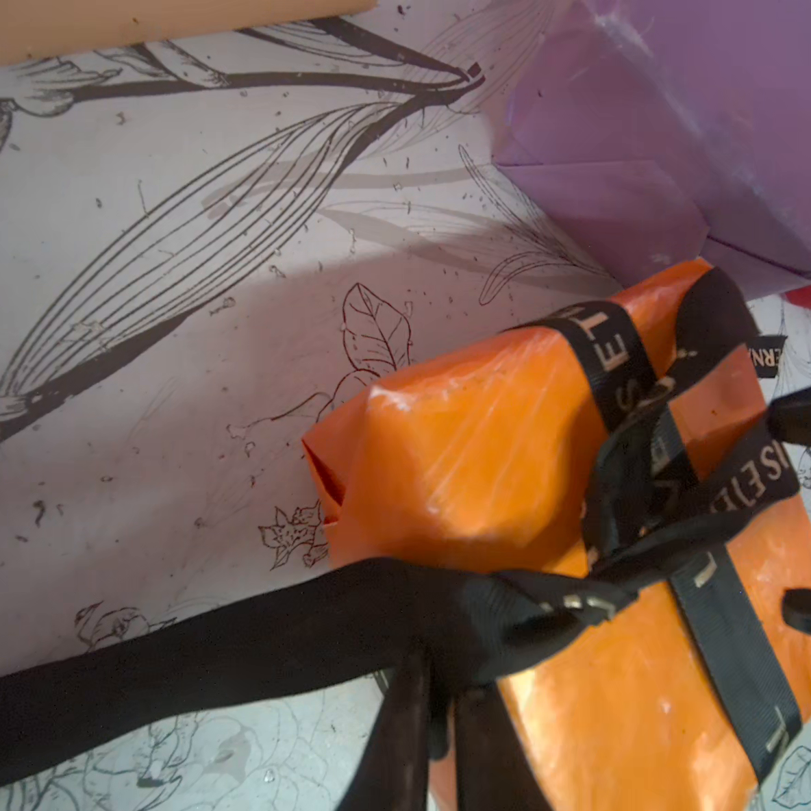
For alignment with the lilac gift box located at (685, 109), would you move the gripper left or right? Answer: right
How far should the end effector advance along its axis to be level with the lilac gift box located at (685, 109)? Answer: 0.129 m
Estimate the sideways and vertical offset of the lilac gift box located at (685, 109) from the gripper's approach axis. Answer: 0.086 m to the right, 0.102 m up
